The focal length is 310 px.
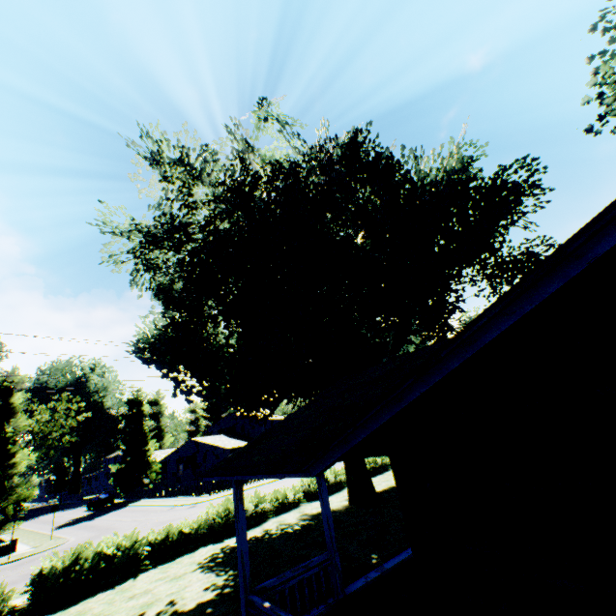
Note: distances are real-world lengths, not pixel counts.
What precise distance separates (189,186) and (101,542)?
1741 centimetres

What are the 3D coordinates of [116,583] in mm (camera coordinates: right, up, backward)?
(-7605, -10939, -12299)

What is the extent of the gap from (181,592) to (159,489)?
36877 millimetres

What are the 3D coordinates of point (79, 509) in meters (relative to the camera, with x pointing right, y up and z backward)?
(-33.65, -29.63, -45.63)

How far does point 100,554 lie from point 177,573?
11.3ft

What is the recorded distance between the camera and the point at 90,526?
2768cm

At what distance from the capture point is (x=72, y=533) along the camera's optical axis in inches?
1025

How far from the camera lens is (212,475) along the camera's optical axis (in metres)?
6.97

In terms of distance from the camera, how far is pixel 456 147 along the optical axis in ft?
53.0

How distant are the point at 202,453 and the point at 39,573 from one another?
3514 cm

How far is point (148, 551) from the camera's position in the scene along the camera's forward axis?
1407cm

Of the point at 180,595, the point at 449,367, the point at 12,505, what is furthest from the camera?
the point at 12,505

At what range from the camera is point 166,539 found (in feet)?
48.3

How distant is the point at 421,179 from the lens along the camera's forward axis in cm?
1768

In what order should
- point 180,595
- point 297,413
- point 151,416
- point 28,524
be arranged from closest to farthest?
1. point 297,413
2. point 180,595
3. point 28,524
4. point 151,416

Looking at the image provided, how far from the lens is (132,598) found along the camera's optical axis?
10643 millimetres

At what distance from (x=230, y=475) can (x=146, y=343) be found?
1661 centimetres

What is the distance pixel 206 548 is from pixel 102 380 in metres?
76.9

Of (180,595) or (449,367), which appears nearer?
(449,367)

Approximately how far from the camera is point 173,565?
1321 centimetres

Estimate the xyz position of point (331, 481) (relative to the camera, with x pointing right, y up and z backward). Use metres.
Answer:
(1.74, -12.95, -23.20)

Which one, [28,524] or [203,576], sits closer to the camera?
[203,576]

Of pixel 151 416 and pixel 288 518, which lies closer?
pixel 288 518
